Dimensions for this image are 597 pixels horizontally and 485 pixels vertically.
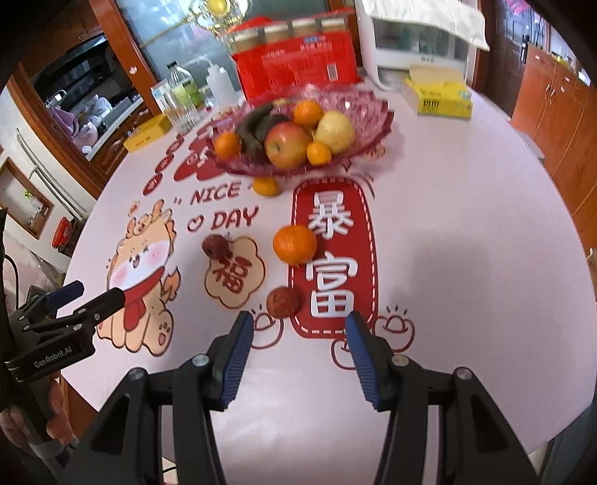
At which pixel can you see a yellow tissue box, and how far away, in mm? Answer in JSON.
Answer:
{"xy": [440, 97], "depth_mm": 291}

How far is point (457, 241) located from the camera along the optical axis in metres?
0.219

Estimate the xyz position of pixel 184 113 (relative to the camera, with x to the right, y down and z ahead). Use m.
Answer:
(-0.305, -0.379, 0.461)

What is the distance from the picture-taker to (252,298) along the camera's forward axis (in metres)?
0.239

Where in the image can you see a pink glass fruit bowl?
(369, 129)

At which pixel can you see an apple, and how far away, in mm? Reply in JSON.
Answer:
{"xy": [287, 144], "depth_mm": 271}

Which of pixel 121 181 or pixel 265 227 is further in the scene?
pixel 121 181

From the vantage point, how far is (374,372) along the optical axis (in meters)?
0.072

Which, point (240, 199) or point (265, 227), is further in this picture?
point (240, 199)

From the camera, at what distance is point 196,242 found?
11.51 inches

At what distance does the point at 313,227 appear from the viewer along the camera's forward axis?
0.264 m

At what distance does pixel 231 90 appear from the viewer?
0.486 meters

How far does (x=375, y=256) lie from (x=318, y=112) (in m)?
0.198

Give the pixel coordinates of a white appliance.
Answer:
(418, 45)

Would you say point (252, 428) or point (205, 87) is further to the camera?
point (205, 87)

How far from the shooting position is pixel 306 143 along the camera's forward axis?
0.273 m

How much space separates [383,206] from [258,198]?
0.543ft

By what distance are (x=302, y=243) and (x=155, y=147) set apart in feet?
1.921

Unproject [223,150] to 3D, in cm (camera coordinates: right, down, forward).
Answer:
(-9.7, -13.6, 25.9)

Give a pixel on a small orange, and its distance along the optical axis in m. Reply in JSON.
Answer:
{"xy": [266, 187], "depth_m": 0.283}

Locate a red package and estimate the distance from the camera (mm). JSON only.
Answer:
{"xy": [294, 67], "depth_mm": 380}

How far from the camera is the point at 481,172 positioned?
10.05 inches

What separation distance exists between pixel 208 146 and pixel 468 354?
1.347 ft
